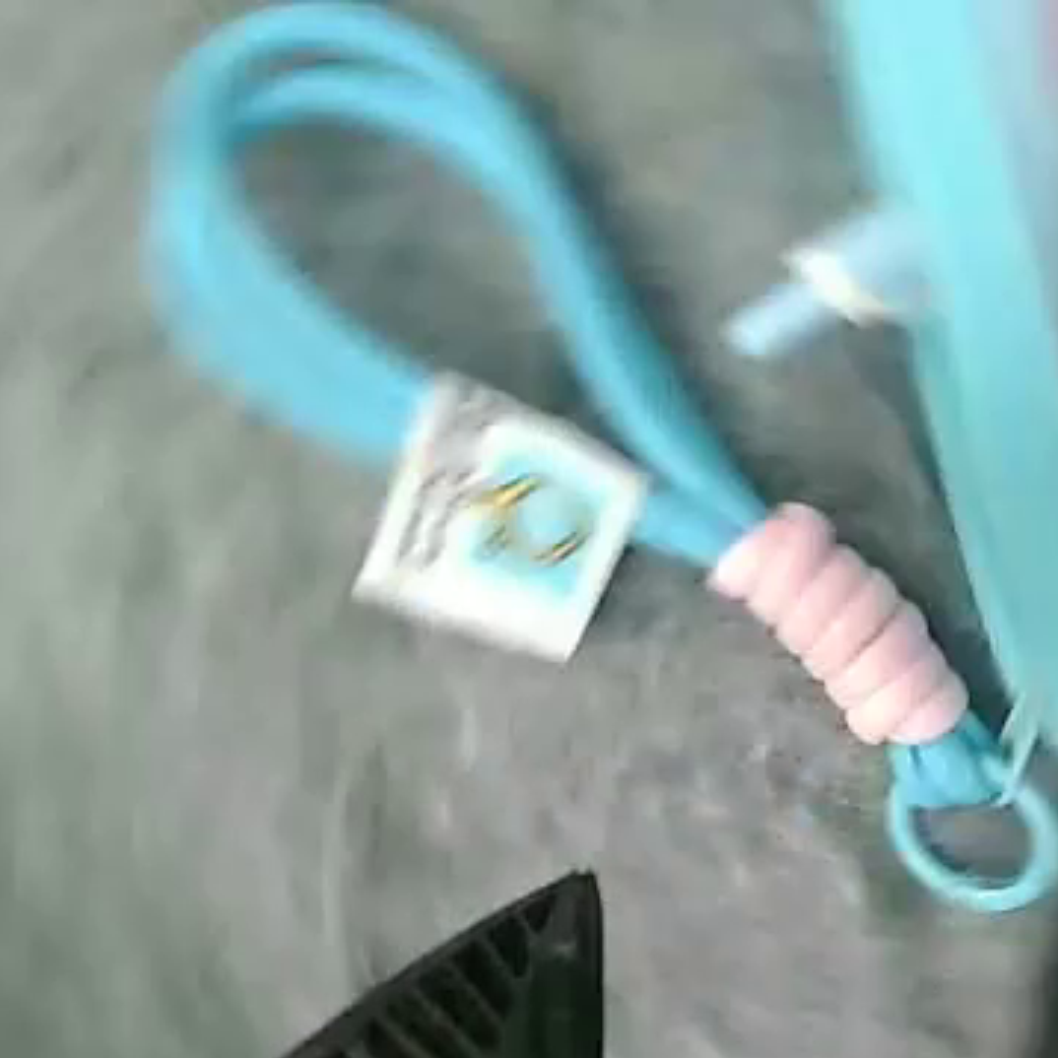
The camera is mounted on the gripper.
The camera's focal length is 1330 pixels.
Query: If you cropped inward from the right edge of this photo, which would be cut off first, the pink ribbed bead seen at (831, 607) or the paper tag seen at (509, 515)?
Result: The pink ribbed bead
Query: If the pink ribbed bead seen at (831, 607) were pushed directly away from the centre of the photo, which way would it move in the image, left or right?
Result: Right
